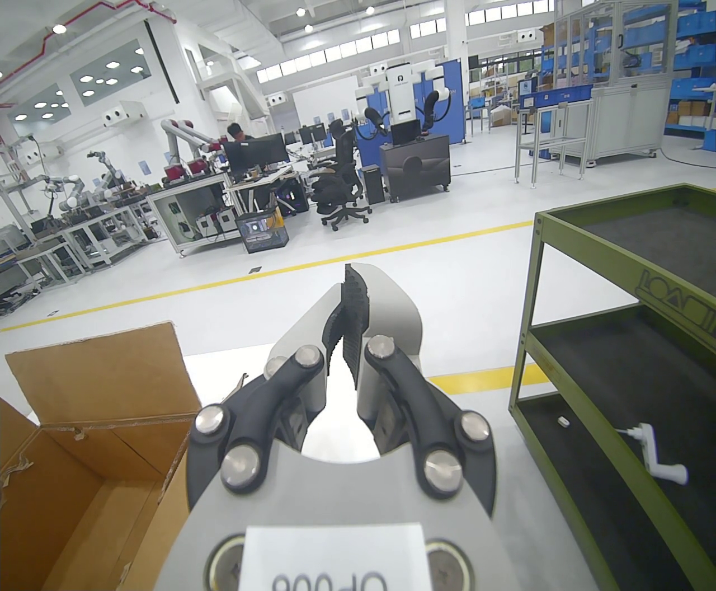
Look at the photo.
1. Camera distance of the point at (520, 14)?
Roughly 509cm.
2. Which one is more in the foreground, the point at (290, 367) or the point at (212, 58)?
The point at (290, 367) is in front.
3. Distance of the point at (85, 308) from camera < 100cm? Write 1 for yes and 0 for no.
0
4. How far into the scene is the point at (554, 268), counting from the camera?
Around 159cm.
5. Could you tell me how far apart the point at (160, 86) and the point at (107, 192) really are?
Approximately 206cm.
6. At what distance from the camera does the point at (107, 192) appear?
About 437cm.
7. How far apart, point to point, are the point at (520, 14) and the point at (212, 58)?
Roughly 645cm in a straight line.
8. At what distance from the camera does the point at (160, 86) appear?
Close to 441cm.
